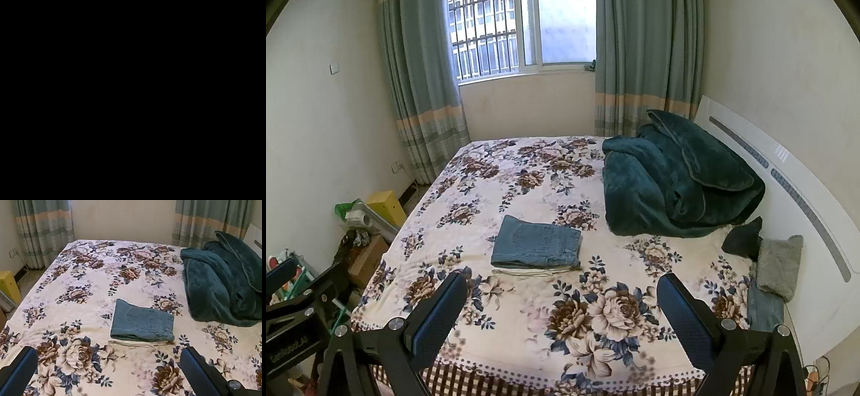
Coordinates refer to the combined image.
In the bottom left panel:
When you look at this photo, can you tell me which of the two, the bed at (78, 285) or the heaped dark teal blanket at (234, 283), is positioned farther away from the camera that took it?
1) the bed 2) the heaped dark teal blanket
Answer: 1) the bed
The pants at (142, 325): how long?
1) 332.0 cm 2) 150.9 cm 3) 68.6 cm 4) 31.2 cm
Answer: 4) 31.2 cm
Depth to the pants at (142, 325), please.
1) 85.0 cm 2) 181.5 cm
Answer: 1) 85.0 cm
